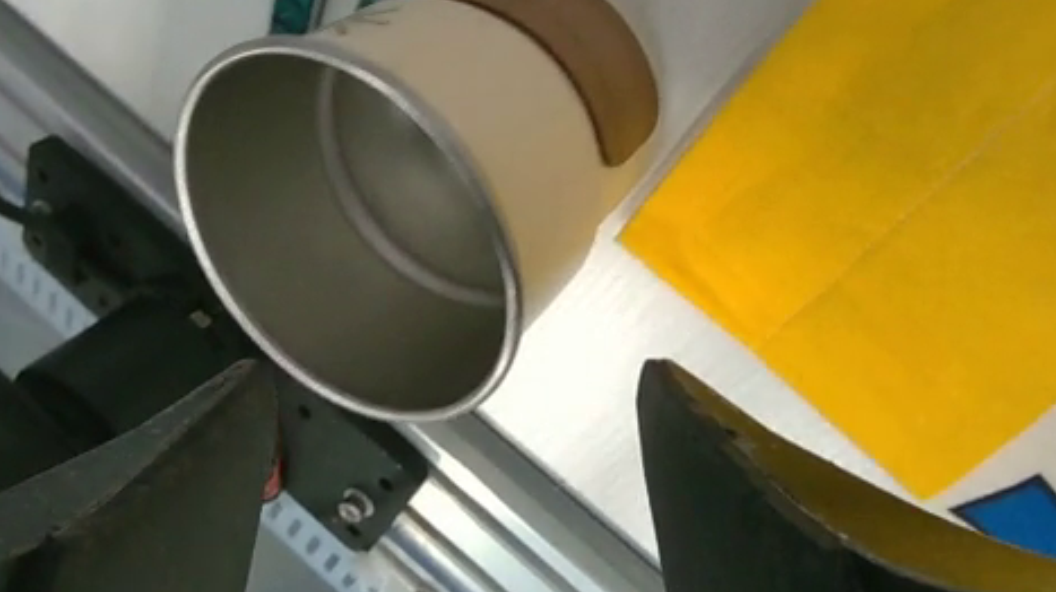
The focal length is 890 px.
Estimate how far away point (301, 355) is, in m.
0.187
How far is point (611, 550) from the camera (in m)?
0.293
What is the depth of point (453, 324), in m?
0.196
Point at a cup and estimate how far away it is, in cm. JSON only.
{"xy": [399, 175], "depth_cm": 21.5}
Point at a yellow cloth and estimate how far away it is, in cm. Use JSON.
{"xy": [937, 209], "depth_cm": 17.9}
